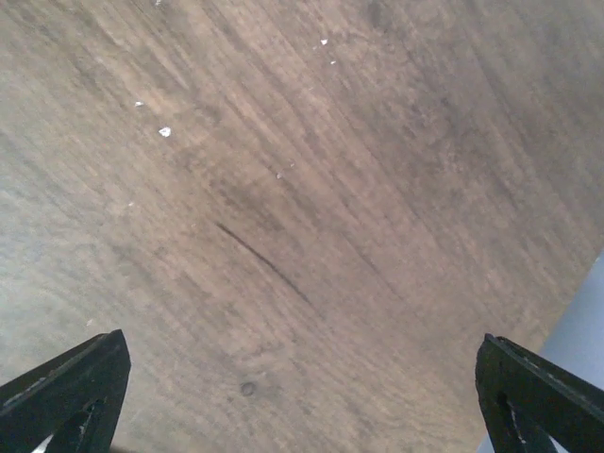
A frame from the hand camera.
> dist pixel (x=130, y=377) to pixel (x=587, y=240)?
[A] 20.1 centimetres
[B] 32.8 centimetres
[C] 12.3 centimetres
[B]
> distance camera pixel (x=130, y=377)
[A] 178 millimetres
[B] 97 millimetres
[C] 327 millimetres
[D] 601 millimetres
[A]
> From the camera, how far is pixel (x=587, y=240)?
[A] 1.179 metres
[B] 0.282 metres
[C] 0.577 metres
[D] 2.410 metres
[B]
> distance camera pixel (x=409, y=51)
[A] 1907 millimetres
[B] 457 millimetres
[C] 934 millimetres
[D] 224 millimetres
[D]
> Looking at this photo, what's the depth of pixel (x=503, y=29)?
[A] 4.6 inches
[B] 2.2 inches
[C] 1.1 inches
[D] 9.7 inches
[D]
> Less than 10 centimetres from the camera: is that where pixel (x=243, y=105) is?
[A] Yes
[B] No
[B]
